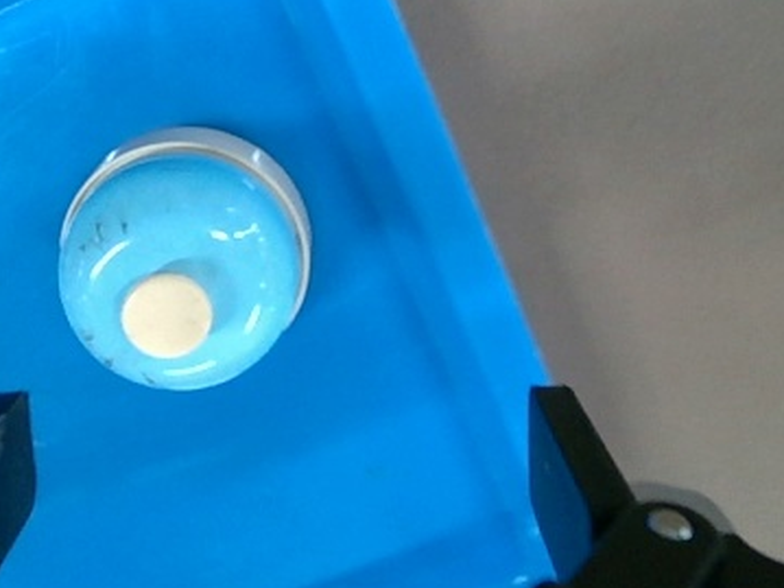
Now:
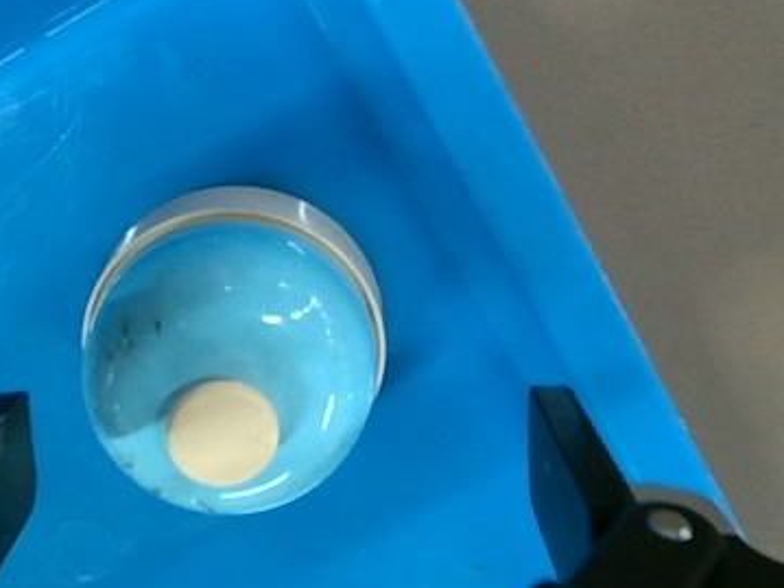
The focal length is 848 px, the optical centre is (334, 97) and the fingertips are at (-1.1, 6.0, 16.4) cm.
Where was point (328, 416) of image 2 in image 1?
[254, 316]
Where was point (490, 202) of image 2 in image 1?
[401, 160]
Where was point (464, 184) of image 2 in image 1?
[382, 143]
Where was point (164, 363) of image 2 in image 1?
[127, 257]
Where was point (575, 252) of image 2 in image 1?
[468, 212]
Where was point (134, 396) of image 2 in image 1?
[99, 282]
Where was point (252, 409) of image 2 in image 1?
[192, 298]
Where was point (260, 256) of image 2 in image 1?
[215, 185]
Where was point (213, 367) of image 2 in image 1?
[166, 264]
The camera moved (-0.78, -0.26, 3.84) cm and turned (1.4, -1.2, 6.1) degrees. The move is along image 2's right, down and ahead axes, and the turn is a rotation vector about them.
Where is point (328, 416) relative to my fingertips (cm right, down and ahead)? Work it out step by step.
Match in image 1: (254, 316)
Lens distortion: small
Without the rotation = (254, 316) rotated by (-1.4, 1.2, -6.1) degrees = (296, 344)
Disparity in y = 344 - 416 = -72 px
Pixels from centre = 344 - 97 = 247 px
Depth = (focal length * move down - pixels from centre * move ahead) / disparity = (848 * (-0.26) - 247 * 3.84) / (-72) = (-220.48 - 948.48) / (-72) = -1168.96 / (-72) = 16.2 cm
Right of the camera = (x - centre x) * depth / focal length = (328 - 334) * 16.2 / 848 = -0.1 cm
Down from the camera = (y - centre y) * depth / focal length = (416 - 97) * 16.2 / 848 = 6.1 cm
Offset = (right, down, depth) - fingertips = (-0.1, 6.1, 16.2) - (-1.1, 6.0, 16.4) = (1.0, 0.1, -0.2) cm
Between the fingers? yes
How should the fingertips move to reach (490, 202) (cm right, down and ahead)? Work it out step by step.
Match in image 1: (401, 160)
Lens distortion: small
Without the rotation = (401, 160) rotated by (-1.4, 1.2, -6.1) degrees = (426, 173)
Disparity in x = 426 - 490 = -64 px
Pixels from centre = 426 - 334 = 92 px
Depth = (focal length * move right - pixels from centre * move ahead) / disparity = (848 * (-0.78) - 92 * 3.84) / (-64) = (-661.44 - 353.28) / (-64) = -1014.72 / (-64) = 15.9 cm
Right of the camera = (x - centre x) * depth / focal length = (490 - 334) * 15.9 / 848 = 2.9 cm
Down from the camera = (y - centre y) * depth / focal length = (202 - 97) * 15.9 / 848 = 2.0 cm
Offset = (right, down, depth) - fingertips = (2.9, 2.0, 15.9) - (-1.1, 6.0, 16.4) = (4.0, -4.0, -0.5) cm
Between the fingers? no
